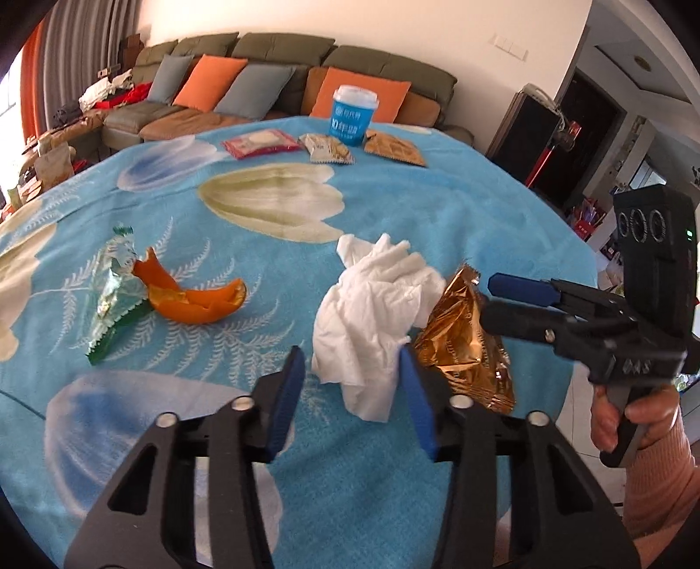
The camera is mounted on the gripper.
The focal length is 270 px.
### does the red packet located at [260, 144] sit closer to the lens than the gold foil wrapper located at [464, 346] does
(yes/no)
No.

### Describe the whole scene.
A table with a blue, leaf-patterned cloth holds a crumpled tissue, orange peel, wrappers, small packets and a blue cup with a white lid. A gripper reaches in from the bottom, and a hand holds another gripper on the right. Behind the table is a long sofa with orange and grey cushions.

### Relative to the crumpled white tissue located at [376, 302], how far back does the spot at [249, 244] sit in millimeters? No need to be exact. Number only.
43

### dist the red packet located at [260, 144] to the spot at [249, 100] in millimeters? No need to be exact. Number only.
1199

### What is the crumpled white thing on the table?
It is a crumpled tissue.

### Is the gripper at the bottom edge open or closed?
It is open.

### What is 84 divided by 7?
84 divided by 7 is 12.

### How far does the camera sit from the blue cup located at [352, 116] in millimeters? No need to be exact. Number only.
284

